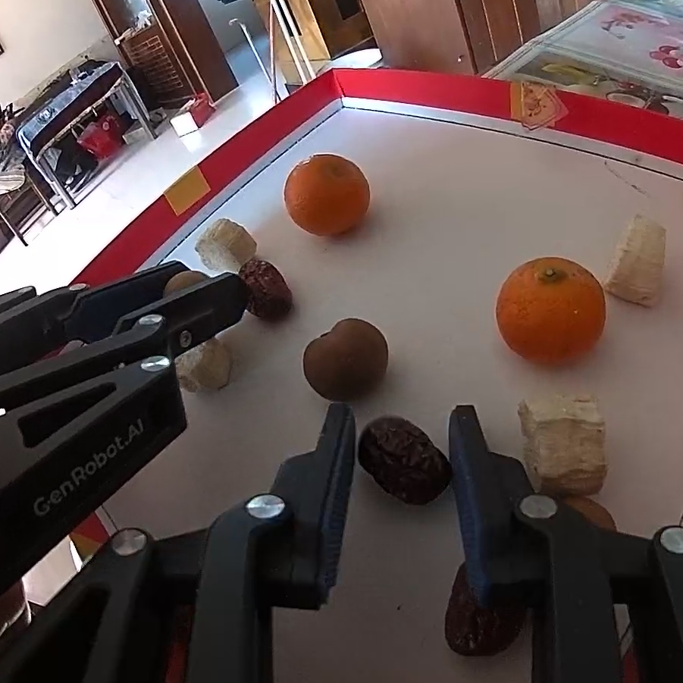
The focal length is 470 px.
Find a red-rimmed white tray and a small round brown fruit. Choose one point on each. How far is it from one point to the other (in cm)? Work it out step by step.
Red-rimmed white tray: pixel (475, 193), depth ~ 19.9 cm
Small round brown fruit: pixel (345, 361), depth ~ 13.2 cm
Gap in the image plane ~ 8.0 cm
Depth gap = 19.9 - 13.2 = 6.7 cm
Straight-line distance = sqrt(gap in the image plane**2 + depth gap**2) = sqrt(8.0**2 + 6.7**2) = 10.4 cm
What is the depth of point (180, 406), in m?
0.098
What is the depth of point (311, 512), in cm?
7.8
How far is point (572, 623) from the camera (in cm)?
5.0
